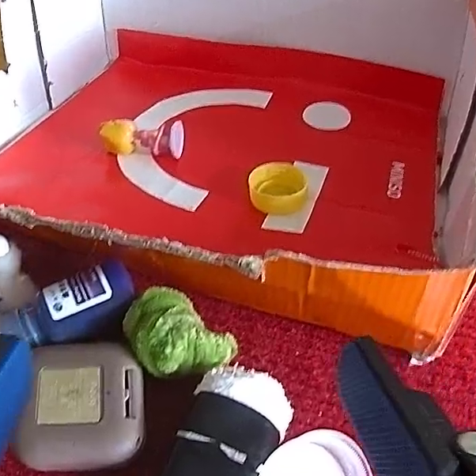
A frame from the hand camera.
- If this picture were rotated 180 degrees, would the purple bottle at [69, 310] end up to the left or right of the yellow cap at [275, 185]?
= right
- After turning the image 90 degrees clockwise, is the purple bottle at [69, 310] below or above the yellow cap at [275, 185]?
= above
